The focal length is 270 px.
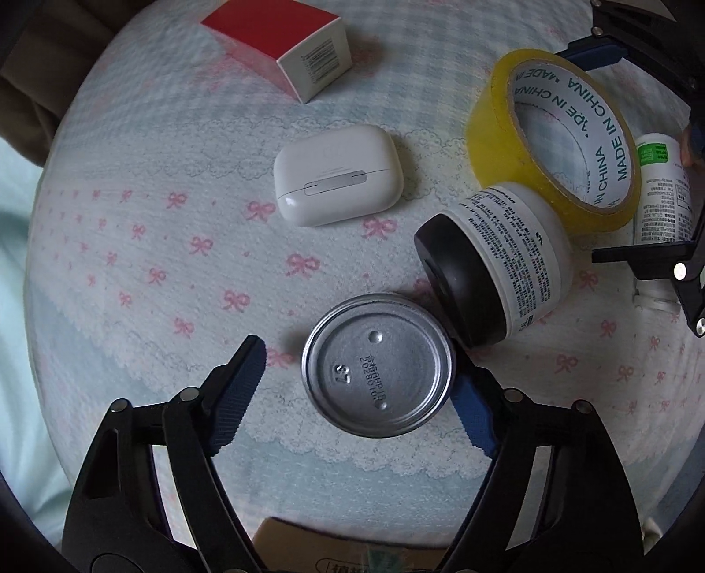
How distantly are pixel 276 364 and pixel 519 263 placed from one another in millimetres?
114

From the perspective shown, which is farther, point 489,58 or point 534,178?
point 489,58

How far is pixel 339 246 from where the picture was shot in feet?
0.404

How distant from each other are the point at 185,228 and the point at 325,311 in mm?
94

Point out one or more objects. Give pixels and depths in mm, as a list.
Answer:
- small metal can (377, 364): 85 mm
- white earbud case (336, 180): 107 mm
- black lid (464, 283): 77 mm

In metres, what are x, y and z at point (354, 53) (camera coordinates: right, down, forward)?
(0.001, -0.128, 0.124)

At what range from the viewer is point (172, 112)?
0.140 metres

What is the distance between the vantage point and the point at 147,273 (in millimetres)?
135

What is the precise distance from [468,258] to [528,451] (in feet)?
0.192

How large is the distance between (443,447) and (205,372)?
0.135m

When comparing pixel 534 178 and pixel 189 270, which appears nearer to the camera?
pixel 534 178

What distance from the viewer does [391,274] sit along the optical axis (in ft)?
0.393

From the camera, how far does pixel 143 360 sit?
0.134 metres

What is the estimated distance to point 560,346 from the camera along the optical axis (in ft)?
0.352

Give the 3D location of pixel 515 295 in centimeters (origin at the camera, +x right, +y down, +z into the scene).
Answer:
(5.0, 0.8, 7.3)

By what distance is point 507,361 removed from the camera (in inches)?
4.39

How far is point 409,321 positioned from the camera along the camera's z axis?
0.273 ft
